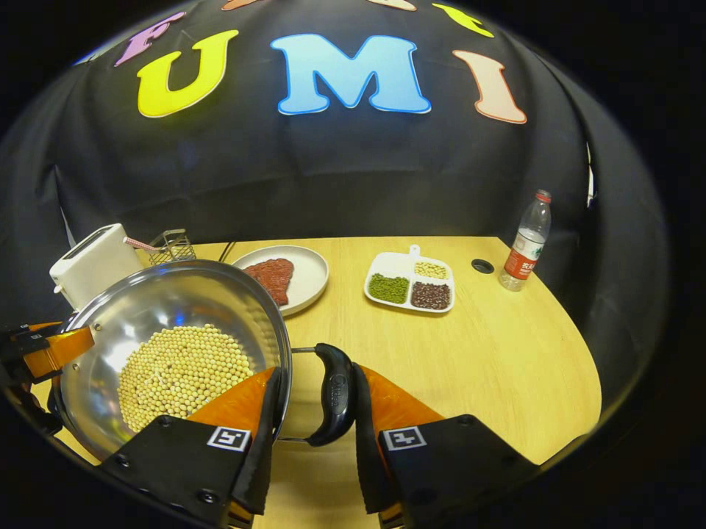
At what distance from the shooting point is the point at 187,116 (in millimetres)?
381

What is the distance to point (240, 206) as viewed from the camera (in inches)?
22.05

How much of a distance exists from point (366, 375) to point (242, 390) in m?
0.071

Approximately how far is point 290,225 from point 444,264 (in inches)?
15.71

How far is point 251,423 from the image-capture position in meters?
0.071

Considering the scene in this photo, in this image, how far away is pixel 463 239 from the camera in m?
0.615

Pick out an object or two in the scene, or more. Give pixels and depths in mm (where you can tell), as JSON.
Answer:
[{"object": "plate", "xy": [312, 275], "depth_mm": 457}, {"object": "clear plastic bottle", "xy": [523, 242]}]

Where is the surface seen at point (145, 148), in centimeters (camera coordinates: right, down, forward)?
(-57.3, -39.6, 40.0)

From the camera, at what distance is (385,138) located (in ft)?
1.587

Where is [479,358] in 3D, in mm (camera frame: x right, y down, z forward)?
(195, 154, 291)

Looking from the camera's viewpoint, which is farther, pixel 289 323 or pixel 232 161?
pixel 232 161

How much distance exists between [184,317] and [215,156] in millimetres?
488

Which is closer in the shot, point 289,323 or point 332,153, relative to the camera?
point 289,323

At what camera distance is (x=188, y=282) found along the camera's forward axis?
214 mm

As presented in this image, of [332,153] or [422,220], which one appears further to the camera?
[422,220]

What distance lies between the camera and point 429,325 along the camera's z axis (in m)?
0.355

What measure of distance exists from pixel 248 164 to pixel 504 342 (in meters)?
0.683

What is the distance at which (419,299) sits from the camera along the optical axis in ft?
1.283
